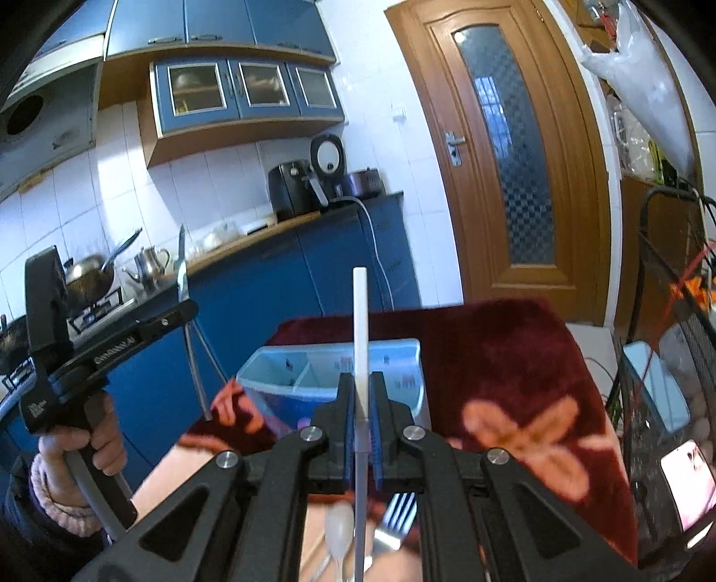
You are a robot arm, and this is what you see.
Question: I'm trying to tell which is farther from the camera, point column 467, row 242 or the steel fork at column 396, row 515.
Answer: Point column 467, row 242, it's more distant.

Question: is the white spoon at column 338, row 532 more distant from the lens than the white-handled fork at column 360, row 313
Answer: yes

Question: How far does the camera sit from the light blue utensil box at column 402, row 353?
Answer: It's 25.3 centimetres away.

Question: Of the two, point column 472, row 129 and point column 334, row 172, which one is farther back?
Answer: Point column 334, row 172 sits farther back.

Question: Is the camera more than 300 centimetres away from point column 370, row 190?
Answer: no

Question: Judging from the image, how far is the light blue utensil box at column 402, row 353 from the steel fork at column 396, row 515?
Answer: 15.2 centimetres

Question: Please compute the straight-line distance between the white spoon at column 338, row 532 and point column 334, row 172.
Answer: roughly 164.0 centimetres

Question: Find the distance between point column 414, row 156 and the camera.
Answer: Somewhere near 128.7 centimetres.

